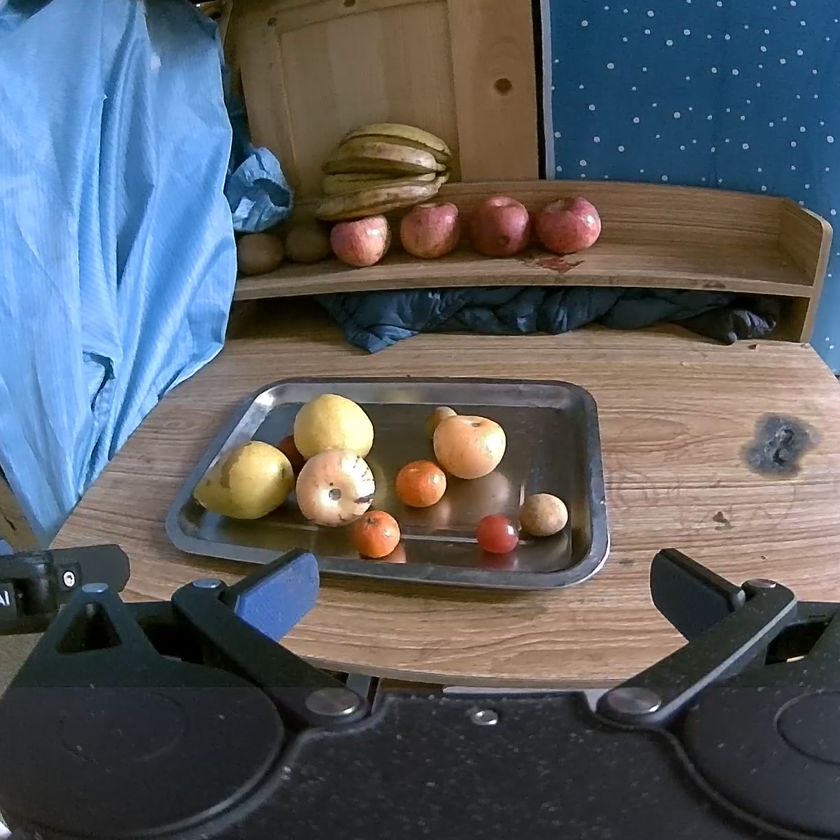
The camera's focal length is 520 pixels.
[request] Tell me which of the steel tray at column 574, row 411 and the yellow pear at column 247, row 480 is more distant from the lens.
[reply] the steel tray
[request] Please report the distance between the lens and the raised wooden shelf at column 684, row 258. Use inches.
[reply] 19.7in
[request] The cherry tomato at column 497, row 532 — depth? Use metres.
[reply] 0.298m
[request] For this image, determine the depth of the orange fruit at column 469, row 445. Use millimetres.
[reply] 338mm
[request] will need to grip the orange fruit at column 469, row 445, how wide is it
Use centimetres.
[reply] 4.9cm
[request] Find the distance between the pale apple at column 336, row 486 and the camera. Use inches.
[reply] 12.2in
